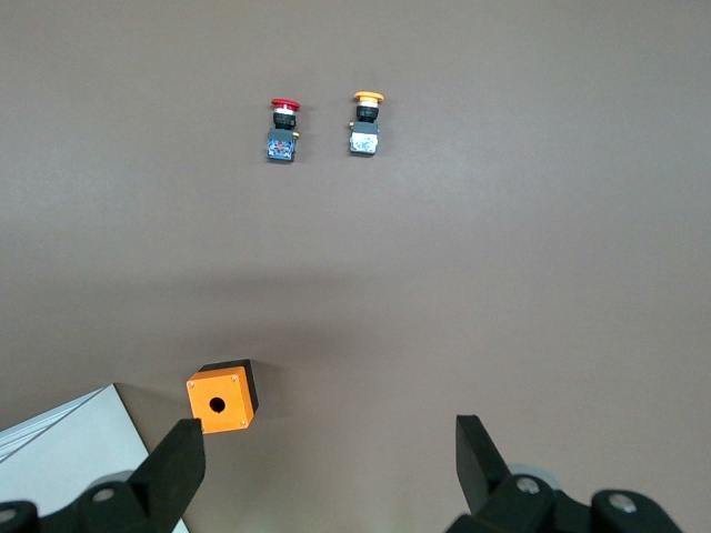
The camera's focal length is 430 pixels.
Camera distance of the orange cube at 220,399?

~0.586 m

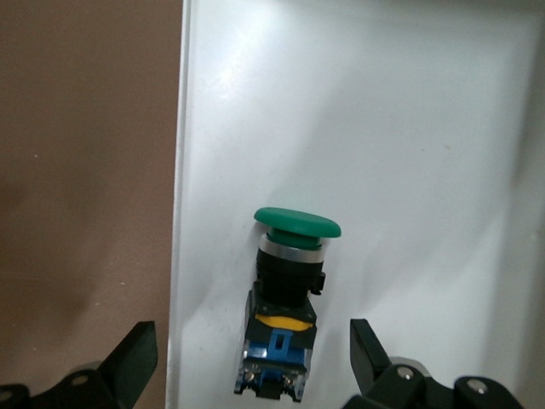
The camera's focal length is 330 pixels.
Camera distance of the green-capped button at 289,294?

~0.143 m

